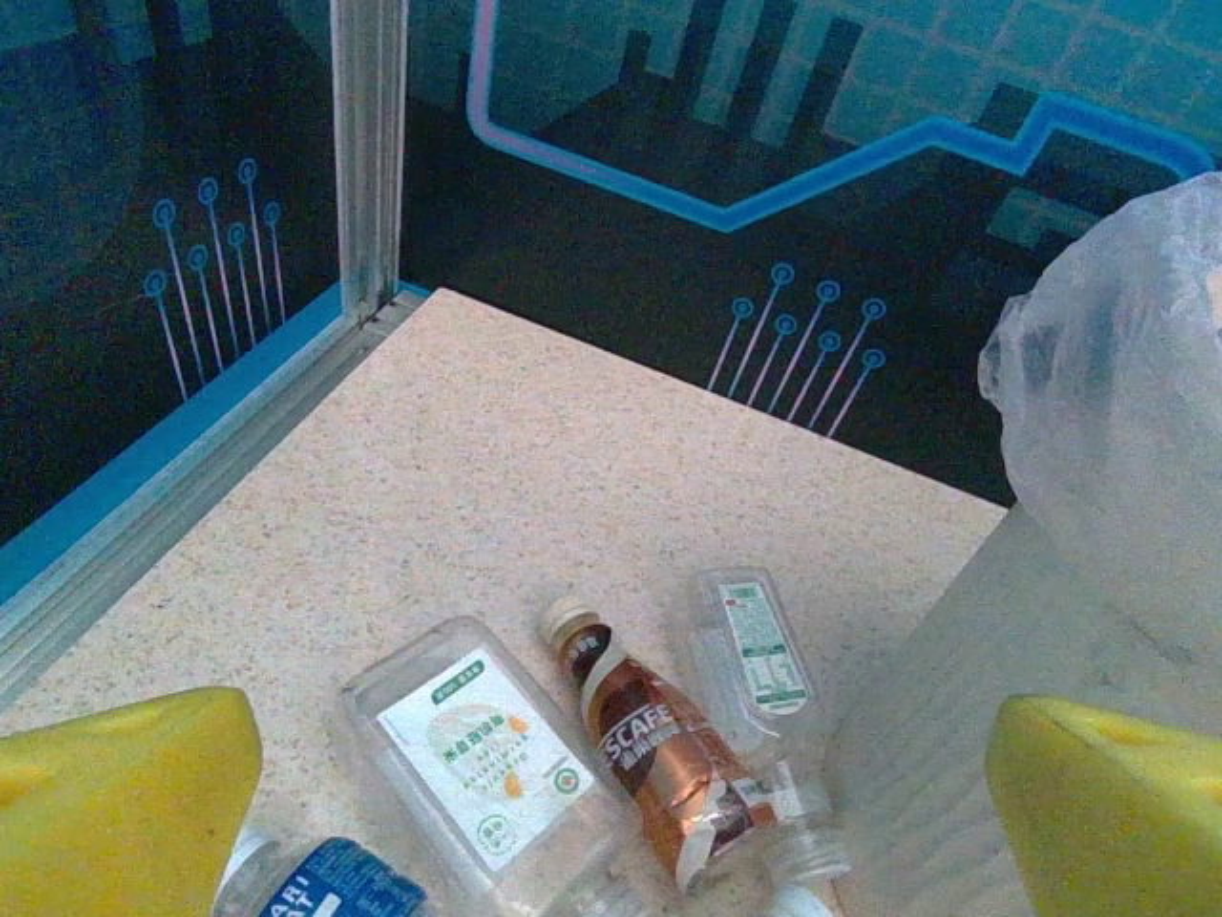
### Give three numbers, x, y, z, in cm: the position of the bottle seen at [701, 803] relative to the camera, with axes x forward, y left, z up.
[33.5, -4.1, -15.7]

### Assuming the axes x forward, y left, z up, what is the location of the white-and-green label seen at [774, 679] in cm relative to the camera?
[39.1, -8.6, -11.7]

